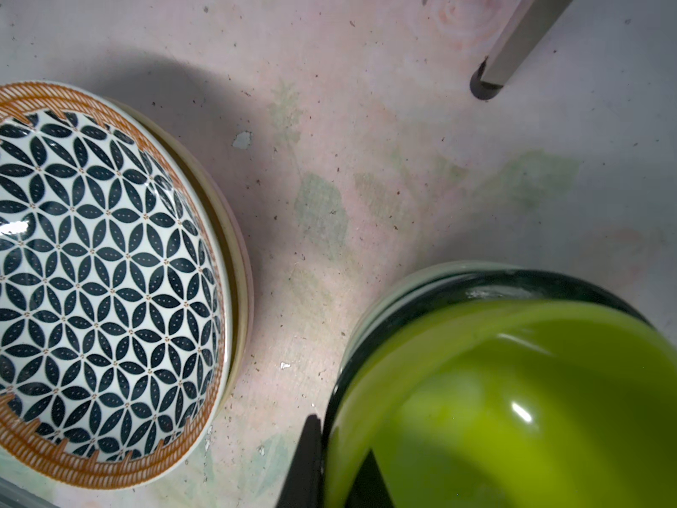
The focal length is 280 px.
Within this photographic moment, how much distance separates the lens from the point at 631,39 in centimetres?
15.4

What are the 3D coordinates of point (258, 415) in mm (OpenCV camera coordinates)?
(-56, 105, 191)

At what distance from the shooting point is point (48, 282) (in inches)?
7.09

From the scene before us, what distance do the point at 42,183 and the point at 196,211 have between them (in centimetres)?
12.6

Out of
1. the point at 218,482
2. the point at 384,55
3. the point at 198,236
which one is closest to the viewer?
the point at 198,236

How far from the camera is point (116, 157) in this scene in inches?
6.01

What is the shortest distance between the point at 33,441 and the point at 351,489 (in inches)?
8.72

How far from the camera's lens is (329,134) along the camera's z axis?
17.2 cm

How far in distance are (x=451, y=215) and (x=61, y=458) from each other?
26.9cm

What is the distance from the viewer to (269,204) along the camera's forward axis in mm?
179

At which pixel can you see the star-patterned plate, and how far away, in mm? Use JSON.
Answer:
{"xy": [78, 272], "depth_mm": 175}

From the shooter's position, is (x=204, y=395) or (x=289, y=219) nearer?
(x=204, y=395)

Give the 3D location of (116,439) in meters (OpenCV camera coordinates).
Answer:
(-0.136, 0.107, 0.166)

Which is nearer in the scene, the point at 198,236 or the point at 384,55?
the point at 198,236

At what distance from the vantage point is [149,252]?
0.165m

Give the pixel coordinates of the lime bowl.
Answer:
[532,396]

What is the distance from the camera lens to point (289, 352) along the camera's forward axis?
0.185 meters

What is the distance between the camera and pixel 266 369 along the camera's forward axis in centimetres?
18.8

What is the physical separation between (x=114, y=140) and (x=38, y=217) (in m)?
0.086
